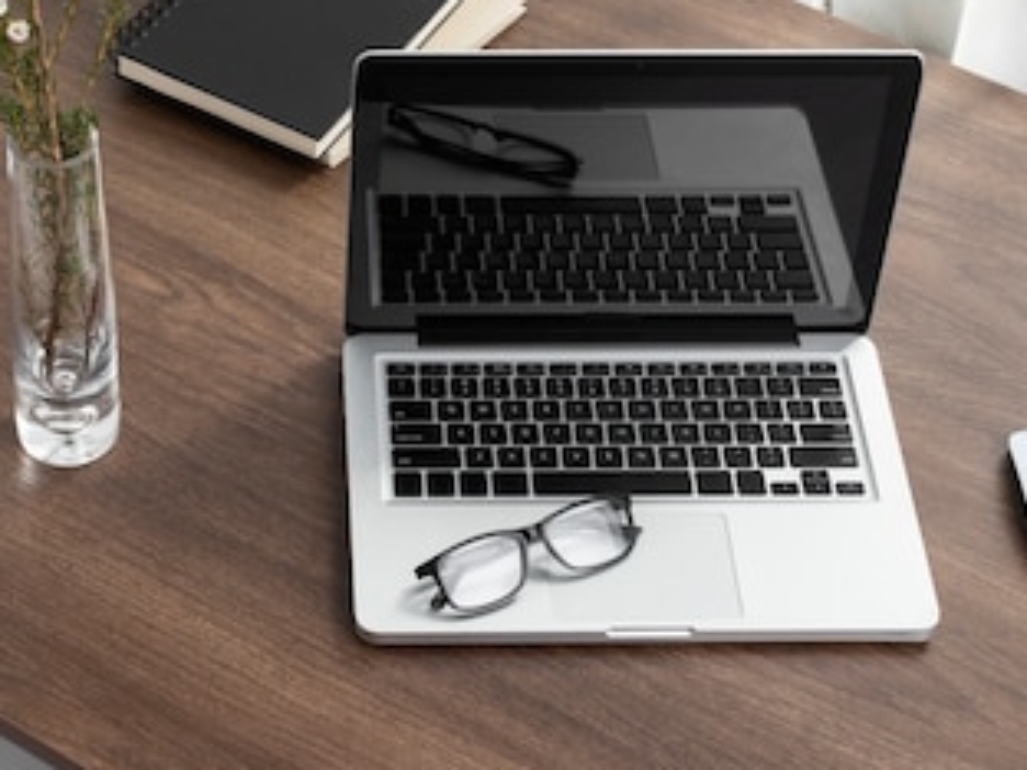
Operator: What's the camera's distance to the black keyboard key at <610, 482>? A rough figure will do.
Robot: Roughly 210 centimeters.
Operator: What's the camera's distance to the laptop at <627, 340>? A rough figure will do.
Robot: Roughly 216 centimeters.
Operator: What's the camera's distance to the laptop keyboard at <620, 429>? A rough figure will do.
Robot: Roughly 212 centimeters.
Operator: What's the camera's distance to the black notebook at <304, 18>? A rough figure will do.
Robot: Roughly 235 centimeters.
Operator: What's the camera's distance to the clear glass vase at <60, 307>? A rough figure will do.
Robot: Roughly 206 centimeters.
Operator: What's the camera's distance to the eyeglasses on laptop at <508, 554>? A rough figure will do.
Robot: Roughly 205 centimeters.
